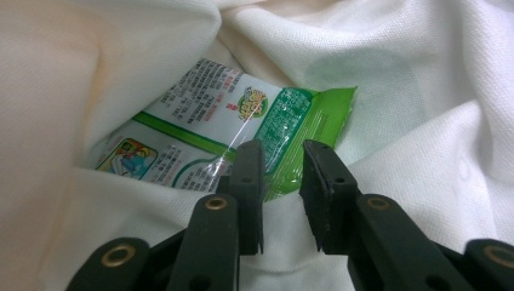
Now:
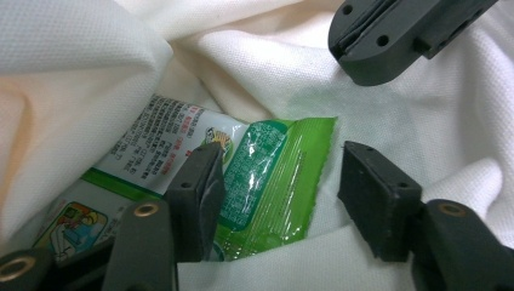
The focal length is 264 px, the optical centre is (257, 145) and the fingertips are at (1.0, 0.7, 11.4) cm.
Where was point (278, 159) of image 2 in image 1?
[303, 121]
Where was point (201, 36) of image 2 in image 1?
[237, 12]
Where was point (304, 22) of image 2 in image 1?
[322, 10]
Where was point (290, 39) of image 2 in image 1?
[307, 21]
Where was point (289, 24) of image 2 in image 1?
[307, 11]
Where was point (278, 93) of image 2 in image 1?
[296, 65]
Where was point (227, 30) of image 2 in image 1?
[257, 9]
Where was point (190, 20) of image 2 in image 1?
out of view
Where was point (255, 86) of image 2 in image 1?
[277, 58]
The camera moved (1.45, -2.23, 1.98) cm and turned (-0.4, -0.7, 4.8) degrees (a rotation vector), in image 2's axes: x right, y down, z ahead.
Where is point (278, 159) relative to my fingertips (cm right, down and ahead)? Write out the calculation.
In image 1: (303, 121)
Lens distortion: small
Without the rotation = (303, 121) rotated by (0.4, 0.7, -4.8) degrees = (304, 115)
Parallax in y = 115 - 159 = -44 px
Pixels from centre = 115 - 145 = -30 px
Depth = (focal length × move down - pixels from centre × move ahead) / parallax = (264 × (-2.23) - (-30) × 1.98) / (-44) = (-588.72 - (-59.4)) / (-44) = -529.32 / (-44) = 12.0 cm
Right of the camera = (x - centre x) × depth / focal length = (278 - 257) × 12.0 / 264 = 1.0 cm
Down from the camera = (y - centre y) × depth / focal length = (159 - 145) × 12.0 / 264 = 0.6 cm
From the fingertips = (right, down, depth) - fingertips = (1.0, 0.6, 12.0) - (1.0, 0.7, 11.4) = (0.0, -0.1, 0.6) cm
Between the fingers? maybe
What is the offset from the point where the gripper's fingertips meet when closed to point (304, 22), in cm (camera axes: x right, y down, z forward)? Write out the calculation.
In image 1: (322, 10)
Lens distortion: small
Without the rotation = (322, 10) rotated by (0.4, 0.7, -4.8) degrees = (314, 2)
Parallax in y = 2 - 22 = -20 px
Pixels from centre = 2 - 145 = -143 px
Depth = (focal length × move down - pixels from centre × move ahead) / parallax = (264 × (-2.23) - (-143) × 1.98) / (-20) = (-588.72 - (-283.14)) / (-20) = -305.58 / (-20) = 15.3 cm
Right of the camera = (x - centre x) × depth / focal length = (304 - 257) × 15.3 / 264 = 2.7 cm
Down from the camera = (y - centre y) × depth / focal length = (22 - 145) × 15.3 / 264 = -7.1 cm
From the fingertips = (right, down, depth) - fingertips = (2.7, -7.1, 15.3) - (1.0, 0.7, 11.4) = (1.7, -7.8, 3.9) cm
Between the fingers? no
